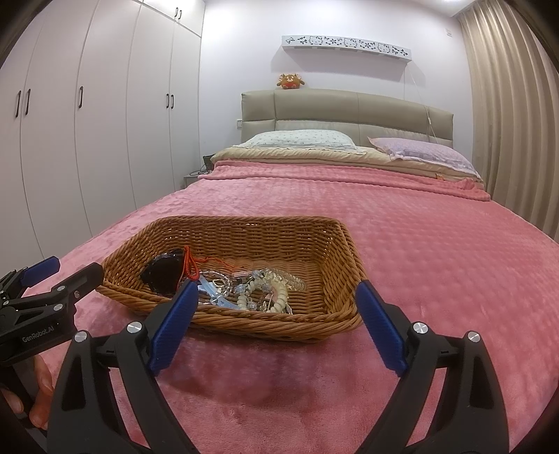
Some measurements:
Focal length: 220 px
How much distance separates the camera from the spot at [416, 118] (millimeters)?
about 1351 mm
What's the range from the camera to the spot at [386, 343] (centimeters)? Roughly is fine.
about 7 cm
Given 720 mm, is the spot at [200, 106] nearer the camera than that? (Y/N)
N
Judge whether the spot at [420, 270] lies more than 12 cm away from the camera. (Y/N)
Y
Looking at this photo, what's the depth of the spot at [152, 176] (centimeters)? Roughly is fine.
about 135 cm
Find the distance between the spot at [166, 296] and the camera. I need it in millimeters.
about 213 mm
